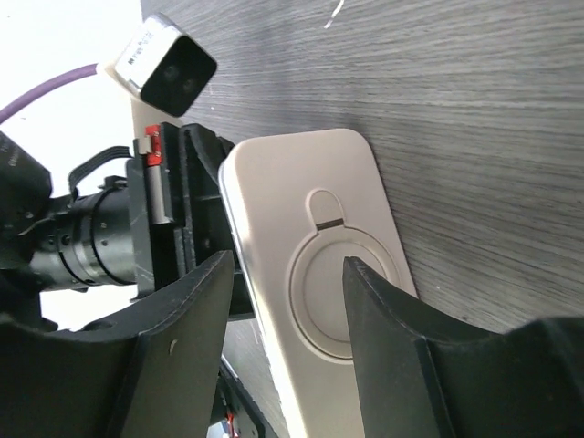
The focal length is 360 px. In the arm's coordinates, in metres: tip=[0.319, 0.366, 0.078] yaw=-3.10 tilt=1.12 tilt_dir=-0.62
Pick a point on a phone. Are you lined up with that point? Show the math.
Phone: pixel (305, 200)
Spot straight below the gripper: (391, 236)
Offset right in the image ≈ -0.006 m
Offset up in the image ≈ 0.023 m
Image right, in the arm's axes = (cos(yaw), sin(yaw)) = (cos(-3.10), sin(-3.10)) = (-0.999, -0.042)
Image up, in the arm's axes = (-sin(yaw), cos(yaw)) = (0.042, -0.999)
Move = offset right × image right + offset up × image up = -0.006 × (-0.999, -0.042) + 0.023 × (0.042, -0.999) = (0.007, -0.023) m
Target = tip + move = (0.319, 0.366) + (0.007, -0.023) = (0.326, 0.343) m
Length of the move = √(0.007² + (-0.023)²) = 0.024 m
Lined up (within 0.02 m)? 0.024 ≥ 0.02, so no
